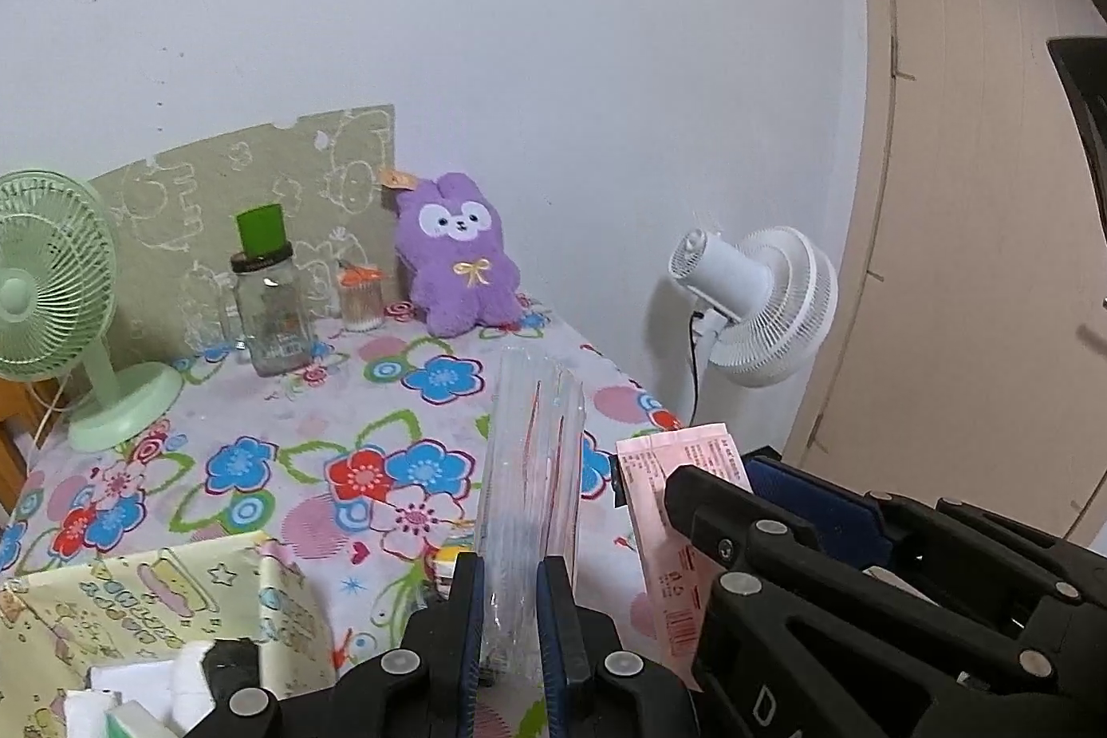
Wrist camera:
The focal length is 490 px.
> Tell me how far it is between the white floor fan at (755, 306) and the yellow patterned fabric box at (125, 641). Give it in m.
0.850
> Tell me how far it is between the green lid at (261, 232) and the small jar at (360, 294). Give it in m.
0.158
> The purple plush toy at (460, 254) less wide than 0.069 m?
No
